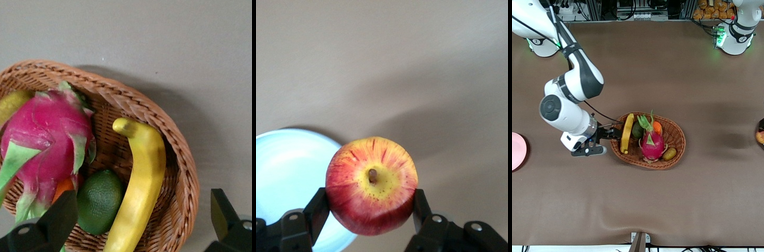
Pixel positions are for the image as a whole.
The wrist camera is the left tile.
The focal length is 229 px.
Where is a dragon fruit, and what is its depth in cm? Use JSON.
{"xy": [43, 141], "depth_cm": 25.6}
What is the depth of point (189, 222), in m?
0.248
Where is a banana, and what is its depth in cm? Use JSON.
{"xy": [136, 187], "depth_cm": 27.5}
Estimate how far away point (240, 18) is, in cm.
27.0
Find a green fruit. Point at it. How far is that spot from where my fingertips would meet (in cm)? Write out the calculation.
Where the fingertips would meet: pixel (144, 194), depth ≈ 16.4 cm
Green fruit: pixel (100, 200), depth ≈ 28.4 cm
Ahead = object depth - fingertip depth = 28.4 - 16.4 = 12.0 cm
Right of the fingertips ≈ -6.2 cm
Down from the fingertips ≈ 5.2 cm
Distance = √(ahead² + right² + down²) = √(12.0² + (-6.2)² + 5.2²) = 14.5 cm
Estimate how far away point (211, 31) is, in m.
0.281
